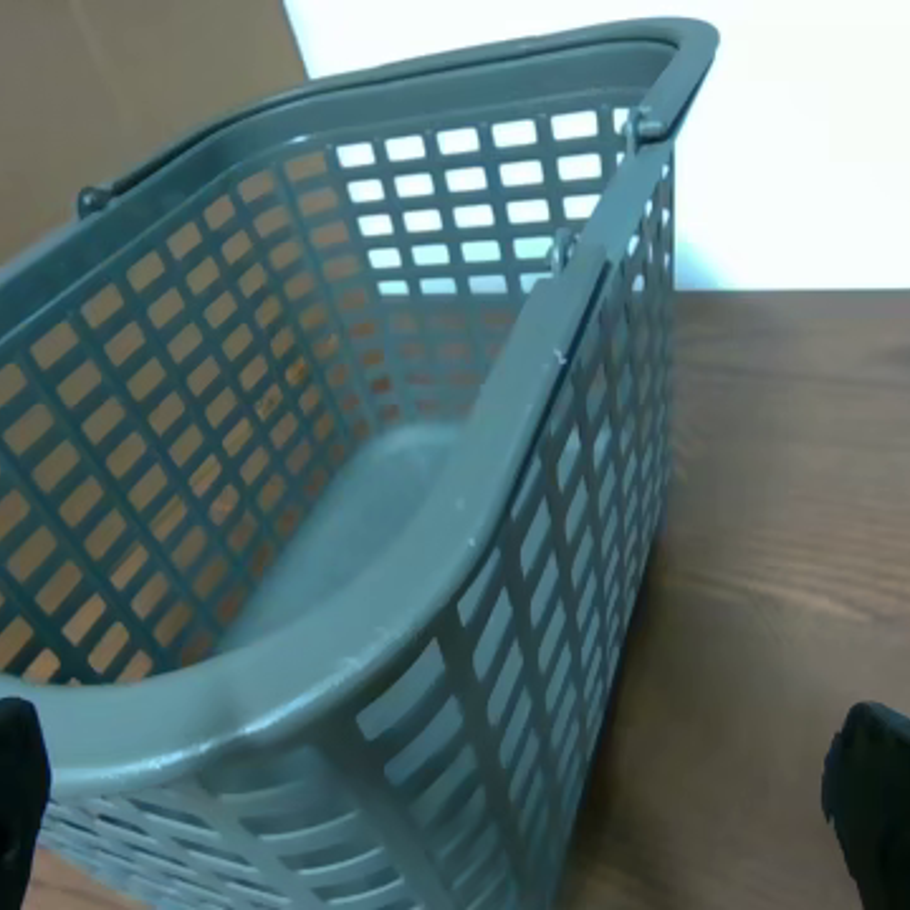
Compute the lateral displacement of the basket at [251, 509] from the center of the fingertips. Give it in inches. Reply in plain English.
Taken left-right from the claw, the basket at [251, 509] is located 4.3 in left.
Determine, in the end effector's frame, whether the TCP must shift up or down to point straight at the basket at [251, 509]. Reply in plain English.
For pointing at the basket at [251, 509], the required vertical shift in the end effector's frame is down.
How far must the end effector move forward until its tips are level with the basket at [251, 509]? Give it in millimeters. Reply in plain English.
In the gripper's forward direction, the gap from the tips to the basket at [251, 509] measures 366 mm.
